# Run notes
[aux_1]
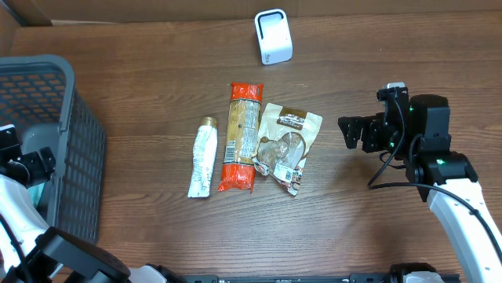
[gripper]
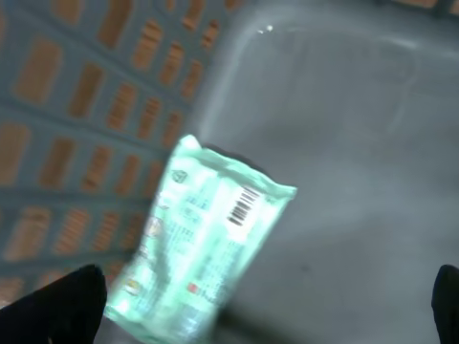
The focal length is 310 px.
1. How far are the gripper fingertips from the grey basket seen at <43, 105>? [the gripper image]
12.4 centimeters
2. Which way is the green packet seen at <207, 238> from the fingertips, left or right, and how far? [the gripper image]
Left 3.6 centimeters
